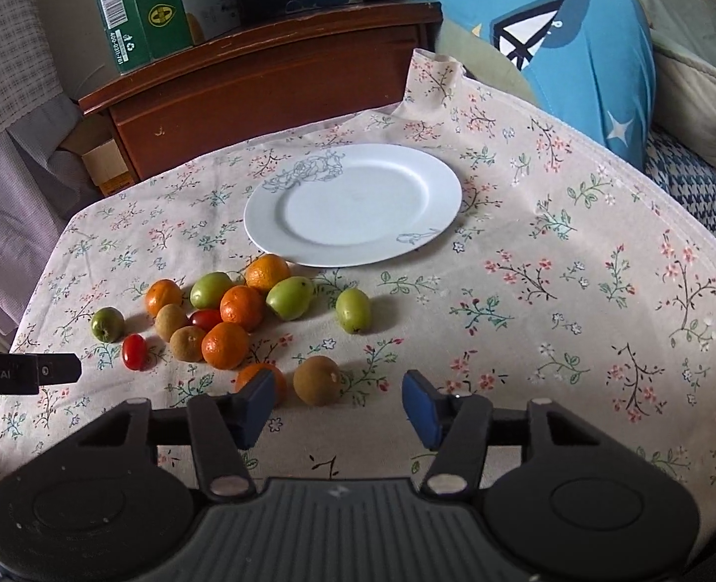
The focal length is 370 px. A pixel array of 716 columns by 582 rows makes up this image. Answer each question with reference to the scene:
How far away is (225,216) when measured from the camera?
1.199 ft

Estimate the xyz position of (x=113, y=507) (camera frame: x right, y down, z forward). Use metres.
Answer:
(-0.039, 0.035, 0.042)

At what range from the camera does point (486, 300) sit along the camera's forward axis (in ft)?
0.809

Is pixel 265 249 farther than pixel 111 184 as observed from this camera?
No

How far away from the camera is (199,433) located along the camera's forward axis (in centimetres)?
7.1

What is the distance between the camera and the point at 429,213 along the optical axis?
30.7 centimetres

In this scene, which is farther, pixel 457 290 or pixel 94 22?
pixel 94 22

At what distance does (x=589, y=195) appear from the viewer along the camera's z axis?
242mm

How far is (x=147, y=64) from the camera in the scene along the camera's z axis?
340 mm

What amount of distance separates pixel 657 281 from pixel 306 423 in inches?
10.38

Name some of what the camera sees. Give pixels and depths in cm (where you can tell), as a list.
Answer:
- blue cushion (576, 41): 18.7 cm
- orange (249, 372)

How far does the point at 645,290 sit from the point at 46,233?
0.832 meters

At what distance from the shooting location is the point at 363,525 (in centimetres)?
4.8

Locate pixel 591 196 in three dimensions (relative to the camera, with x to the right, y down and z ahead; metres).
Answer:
(0.183, -0.073, 0.241)

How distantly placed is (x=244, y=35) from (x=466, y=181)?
0.308 m

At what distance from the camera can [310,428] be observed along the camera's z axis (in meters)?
0.199

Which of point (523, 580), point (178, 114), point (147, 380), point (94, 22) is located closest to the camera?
point (523, 580)

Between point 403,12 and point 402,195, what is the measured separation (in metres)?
0.257
